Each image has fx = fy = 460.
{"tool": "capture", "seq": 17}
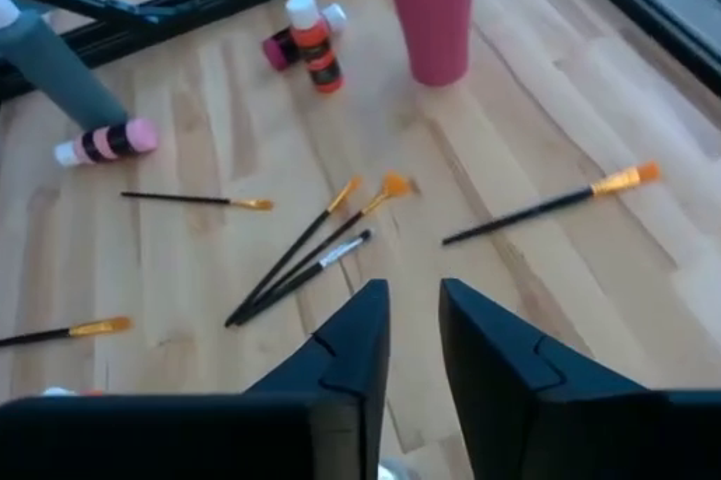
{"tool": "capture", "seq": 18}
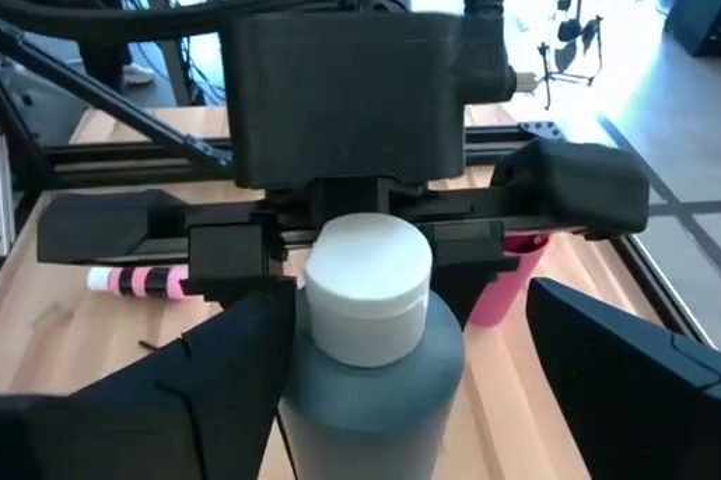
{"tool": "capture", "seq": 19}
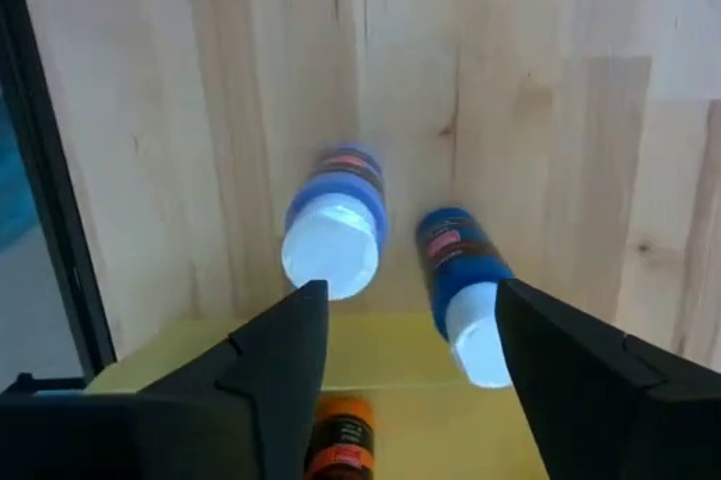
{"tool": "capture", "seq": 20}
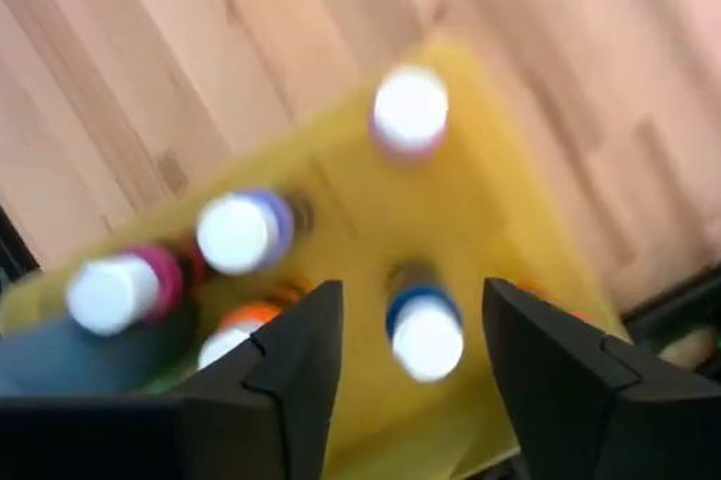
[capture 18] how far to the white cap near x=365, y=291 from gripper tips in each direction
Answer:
About 13 mm left, 14 mm up and 20 mm back.
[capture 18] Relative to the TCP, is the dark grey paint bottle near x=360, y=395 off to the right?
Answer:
no
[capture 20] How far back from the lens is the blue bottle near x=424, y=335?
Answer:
The blue bottle near x=424, y=335 sits about 176 mm away.
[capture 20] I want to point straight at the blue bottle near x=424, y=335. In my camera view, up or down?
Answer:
The answer is down.
